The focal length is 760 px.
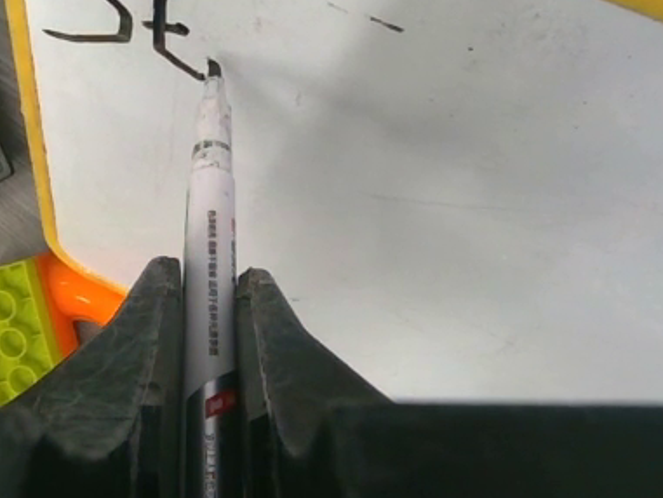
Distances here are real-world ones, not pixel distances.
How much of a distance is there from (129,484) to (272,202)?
157mm

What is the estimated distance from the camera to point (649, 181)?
0.17m

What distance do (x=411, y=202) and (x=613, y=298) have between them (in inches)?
2.16

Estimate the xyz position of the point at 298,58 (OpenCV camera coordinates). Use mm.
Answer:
(-8, -43, 168)

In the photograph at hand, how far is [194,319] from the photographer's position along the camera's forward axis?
125 millimetres

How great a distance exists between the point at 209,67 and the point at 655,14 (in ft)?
0.31

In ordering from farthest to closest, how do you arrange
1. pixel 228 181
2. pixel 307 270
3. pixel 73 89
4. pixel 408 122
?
pixel 307 270 → pixel 73 89 → pixel 408 122 → pixel 228 181

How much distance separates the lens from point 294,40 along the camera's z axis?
16.3cm

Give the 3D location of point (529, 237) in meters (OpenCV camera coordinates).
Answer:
(0.047, -0.003, 0.191)

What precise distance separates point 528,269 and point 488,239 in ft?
0.04

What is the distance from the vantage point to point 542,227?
0.19m

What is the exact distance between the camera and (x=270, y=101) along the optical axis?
18.2 centimetres

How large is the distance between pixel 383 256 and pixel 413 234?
0.055 ft

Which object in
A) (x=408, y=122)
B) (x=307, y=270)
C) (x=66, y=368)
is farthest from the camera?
(x=307, y=270)

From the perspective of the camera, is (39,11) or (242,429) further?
(39,11)

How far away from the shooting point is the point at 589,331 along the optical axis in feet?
0.70

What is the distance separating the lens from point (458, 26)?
14.7 cm

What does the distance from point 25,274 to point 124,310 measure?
203 millimetres

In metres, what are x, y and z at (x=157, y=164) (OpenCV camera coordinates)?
(-0.052, -0.025, 0.221)

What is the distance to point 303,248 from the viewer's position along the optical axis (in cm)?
22.9

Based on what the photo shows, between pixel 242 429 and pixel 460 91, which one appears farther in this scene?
pixel 460 91

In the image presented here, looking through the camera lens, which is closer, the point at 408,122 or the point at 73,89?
the point at 408,122

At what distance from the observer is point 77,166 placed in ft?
0.78
